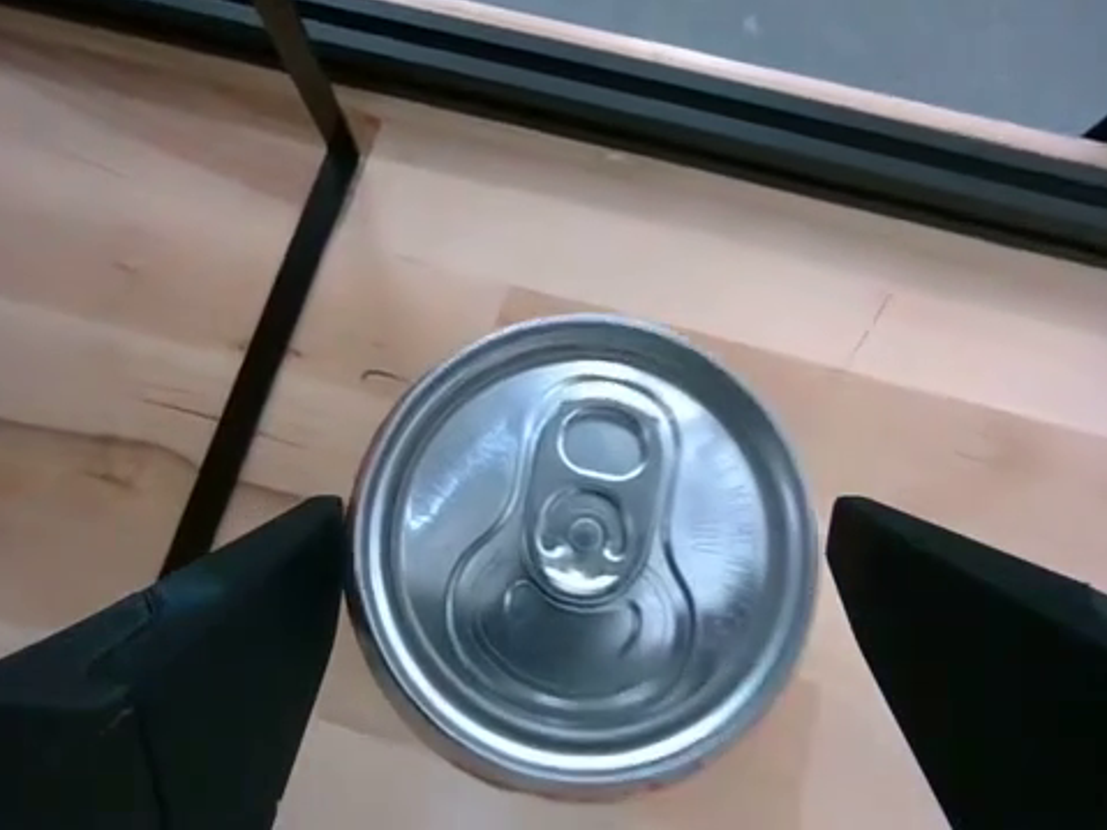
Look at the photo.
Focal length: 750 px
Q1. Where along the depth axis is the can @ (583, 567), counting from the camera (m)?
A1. 0.09 m

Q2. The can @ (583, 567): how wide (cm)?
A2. 6 cm

